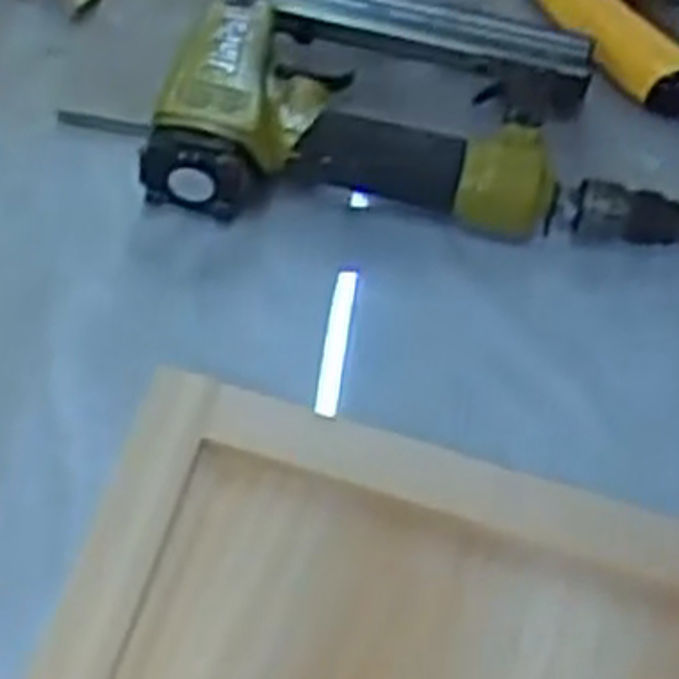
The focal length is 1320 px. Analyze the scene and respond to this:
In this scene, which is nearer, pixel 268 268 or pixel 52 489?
pixel 52 489

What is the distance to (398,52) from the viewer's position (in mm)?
627

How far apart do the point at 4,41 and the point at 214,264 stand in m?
0.180

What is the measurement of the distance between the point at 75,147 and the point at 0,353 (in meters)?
0.120

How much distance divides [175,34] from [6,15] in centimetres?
9.2

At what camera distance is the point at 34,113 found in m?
0.630

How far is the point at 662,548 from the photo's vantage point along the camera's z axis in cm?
49.2

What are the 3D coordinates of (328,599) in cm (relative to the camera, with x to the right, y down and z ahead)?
(-0.4, 9.2, 46.6)

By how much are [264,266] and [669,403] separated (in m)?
0.179

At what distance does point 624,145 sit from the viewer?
65.4 centimetres

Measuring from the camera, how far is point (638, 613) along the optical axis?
0.475m

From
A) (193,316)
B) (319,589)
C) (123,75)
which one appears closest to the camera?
(319,589)

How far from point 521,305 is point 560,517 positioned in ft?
0.402

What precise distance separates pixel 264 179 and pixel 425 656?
22.0 centimetres

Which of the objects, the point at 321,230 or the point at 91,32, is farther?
the point at 91,32

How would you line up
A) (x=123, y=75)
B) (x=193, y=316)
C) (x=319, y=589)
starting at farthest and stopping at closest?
(x=123, y=75) → (x=193, y=316) → (x=319, y=589)

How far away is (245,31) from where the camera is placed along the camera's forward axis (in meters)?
0.582

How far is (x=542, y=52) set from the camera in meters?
0.629

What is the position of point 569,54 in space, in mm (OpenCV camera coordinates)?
(107, -134, 631)

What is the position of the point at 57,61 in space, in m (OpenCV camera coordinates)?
(-0.141, -0.139, 0.652)

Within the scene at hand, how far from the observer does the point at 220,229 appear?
58.8 cm

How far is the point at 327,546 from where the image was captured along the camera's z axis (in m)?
0.479
